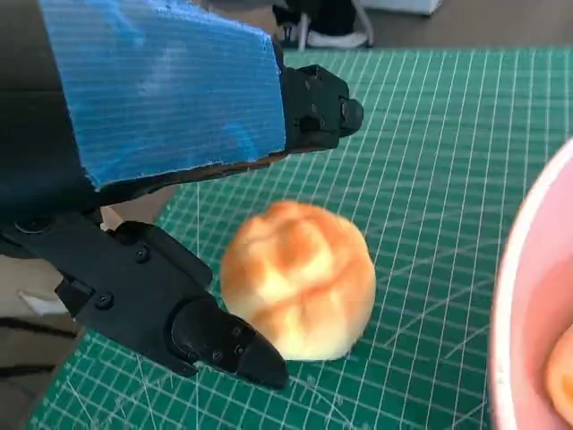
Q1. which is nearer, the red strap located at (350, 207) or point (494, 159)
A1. Not visible

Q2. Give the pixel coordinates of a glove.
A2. Can't see any glove

